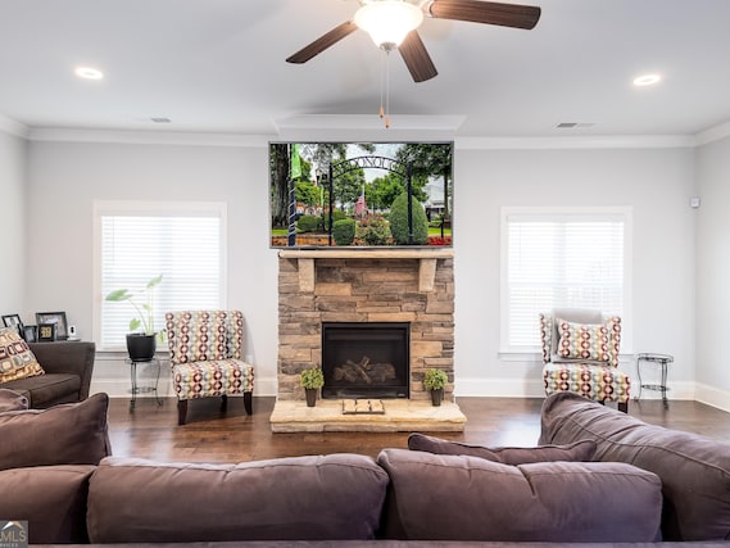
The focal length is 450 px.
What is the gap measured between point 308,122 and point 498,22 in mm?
2527

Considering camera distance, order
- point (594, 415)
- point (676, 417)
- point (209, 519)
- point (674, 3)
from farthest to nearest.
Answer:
point (676, 417) → point (674, 3) → point (594, 415) → point (209, 519)

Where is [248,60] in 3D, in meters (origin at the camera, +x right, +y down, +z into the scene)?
(-0.80, -1.46, 3.07)

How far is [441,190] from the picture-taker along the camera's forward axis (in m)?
4.10

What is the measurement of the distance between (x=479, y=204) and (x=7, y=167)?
4.75 metres

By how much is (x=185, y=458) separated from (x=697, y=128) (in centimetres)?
557

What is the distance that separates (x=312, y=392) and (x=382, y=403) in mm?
664

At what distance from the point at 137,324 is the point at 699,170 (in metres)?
6.06

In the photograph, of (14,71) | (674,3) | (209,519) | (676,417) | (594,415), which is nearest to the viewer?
(209,519)

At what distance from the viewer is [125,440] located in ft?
11.5

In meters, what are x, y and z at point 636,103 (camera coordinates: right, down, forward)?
(2.30, -1.45, 3.86)

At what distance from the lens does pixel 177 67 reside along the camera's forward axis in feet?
10.3

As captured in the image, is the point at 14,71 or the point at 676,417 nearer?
the point at 14,71

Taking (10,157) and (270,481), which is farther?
(10,157)

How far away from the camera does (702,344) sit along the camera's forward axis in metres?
4.78

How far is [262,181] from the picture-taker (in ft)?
15.8

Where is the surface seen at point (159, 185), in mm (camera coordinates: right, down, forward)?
(-2174, -937, 4717)

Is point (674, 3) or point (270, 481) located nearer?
point (270, 481)

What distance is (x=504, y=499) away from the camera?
100cm

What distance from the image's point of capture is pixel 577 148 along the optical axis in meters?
4.86

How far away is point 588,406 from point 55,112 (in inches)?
188

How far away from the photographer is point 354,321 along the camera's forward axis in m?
4.28

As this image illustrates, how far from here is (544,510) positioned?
3.28ft
